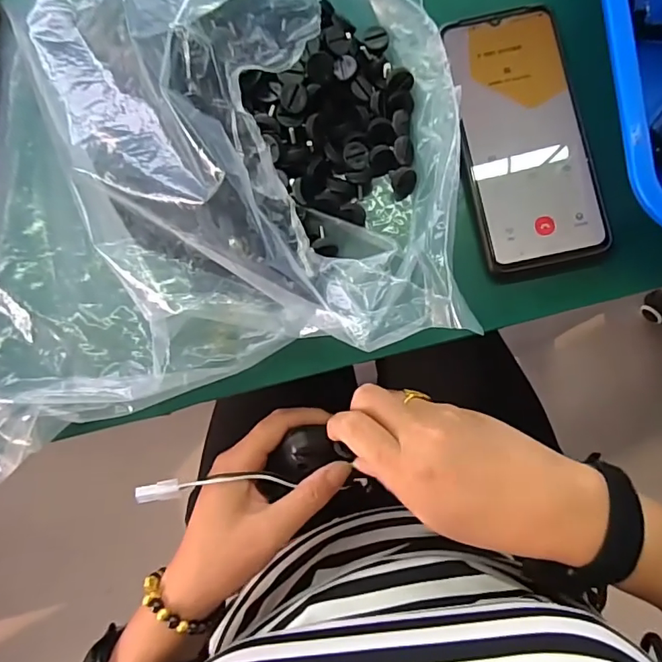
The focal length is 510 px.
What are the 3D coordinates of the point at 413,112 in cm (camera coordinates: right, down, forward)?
(5.3, -13.6, 31.5)

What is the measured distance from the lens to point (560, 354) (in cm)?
104.0

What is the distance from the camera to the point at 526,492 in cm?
25.4

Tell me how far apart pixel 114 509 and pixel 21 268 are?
1.19 meters

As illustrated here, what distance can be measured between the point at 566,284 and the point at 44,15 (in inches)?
13.77

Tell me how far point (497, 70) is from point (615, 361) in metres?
0.90

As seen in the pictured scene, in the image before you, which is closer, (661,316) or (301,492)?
(301,492)

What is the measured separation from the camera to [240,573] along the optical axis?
1.002ft

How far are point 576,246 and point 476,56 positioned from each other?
0.442 feet

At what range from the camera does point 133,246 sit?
0.28 meters

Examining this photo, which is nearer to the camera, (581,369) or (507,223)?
(507,223)

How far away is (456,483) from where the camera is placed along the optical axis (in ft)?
0.85

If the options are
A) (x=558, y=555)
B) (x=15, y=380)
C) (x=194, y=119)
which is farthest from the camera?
(x=15, y=380)

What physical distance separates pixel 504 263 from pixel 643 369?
90.7 centimetres

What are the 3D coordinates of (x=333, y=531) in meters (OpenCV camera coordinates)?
(0.003, 0.151, 0.382)

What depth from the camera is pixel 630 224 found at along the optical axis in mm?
293

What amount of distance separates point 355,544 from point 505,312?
0.21 meters

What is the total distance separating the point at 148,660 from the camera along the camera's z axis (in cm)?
30.7

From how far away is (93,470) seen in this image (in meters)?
1.30

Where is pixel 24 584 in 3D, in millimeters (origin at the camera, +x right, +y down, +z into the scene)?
(-694, 581, 1212)

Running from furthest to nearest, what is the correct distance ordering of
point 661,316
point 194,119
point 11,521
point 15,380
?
point 11,521 > point 661,316 > point 15,380 > point 194,119

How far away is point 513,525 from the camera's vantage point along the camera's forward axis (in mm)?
254
